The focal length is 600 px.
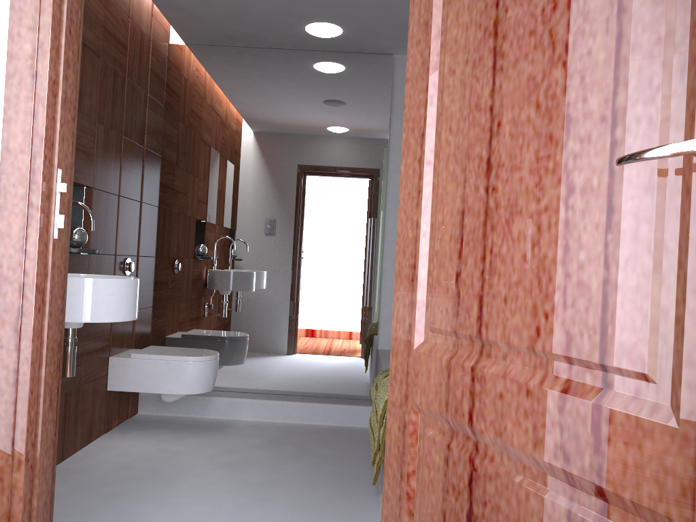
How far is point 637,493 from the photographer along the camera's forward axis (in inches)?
24.5

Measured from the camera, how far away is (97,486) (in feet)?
8.14

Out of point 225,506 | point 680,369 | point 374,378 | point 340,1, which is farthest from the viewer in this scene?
point 374,378

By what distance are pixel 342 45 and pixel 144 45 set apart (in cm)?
117

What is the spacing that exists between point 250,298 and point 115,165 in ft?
3.81

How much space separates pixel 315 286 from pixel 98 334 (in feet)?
4.33

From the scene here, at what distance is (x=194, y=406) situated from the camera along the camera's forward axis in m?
3.65

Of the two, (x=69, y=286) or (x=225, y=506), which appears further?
(x=225, y=506)

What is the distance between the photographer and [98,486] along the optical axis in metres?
2.48

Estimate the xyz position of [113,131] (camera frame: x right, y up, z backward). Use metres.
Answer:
(-1.21, 0.67, -3.11)

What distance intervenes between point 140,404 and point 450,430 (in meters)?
3.12

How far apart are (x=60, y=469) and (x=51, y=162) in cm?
198

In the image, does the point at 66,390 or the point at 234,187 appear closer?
the point at 66,390

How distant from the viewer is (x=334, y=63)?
150 inches

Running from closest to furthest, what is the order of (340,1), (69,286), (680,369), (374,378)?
1. (680,369)
2. (69,286)
3. (340,1)
4. (374,378)

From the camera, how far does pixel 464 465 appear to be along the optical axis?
35.5 inches

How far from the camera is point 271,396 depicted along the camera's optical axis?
3.76 m

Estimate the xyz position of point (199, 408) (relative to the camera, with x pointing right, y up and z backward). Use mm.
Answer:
(-900, -896, -3653)

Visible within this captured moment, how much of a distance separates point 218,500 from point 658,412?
214 centimetres

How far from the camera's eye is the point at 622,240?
26.1 inches

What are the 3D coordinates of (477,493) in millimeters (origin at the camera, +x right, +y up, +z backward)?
(187, -336, -870)

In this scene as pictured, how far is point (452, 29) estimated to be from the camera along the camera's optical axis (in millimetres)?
998

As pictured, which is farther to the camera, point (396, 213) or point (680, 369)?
point (396, 213)
